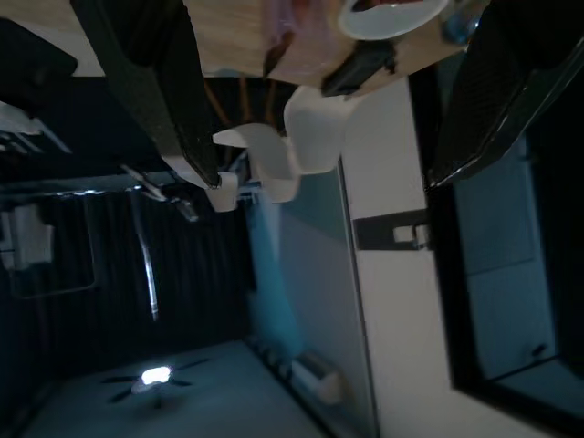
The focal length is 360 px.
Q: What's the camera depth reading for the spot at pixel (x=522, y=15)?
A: 0.070m
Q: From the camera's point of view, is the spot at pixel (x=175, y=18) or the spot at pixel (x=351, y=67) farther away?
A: the spot at pixel (x=351, y=67)
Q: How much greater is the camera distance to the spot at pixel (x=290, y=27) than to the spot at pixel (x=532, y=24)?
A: 0.408m
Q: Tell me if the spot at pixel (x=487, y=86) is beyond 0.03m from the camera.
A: yes
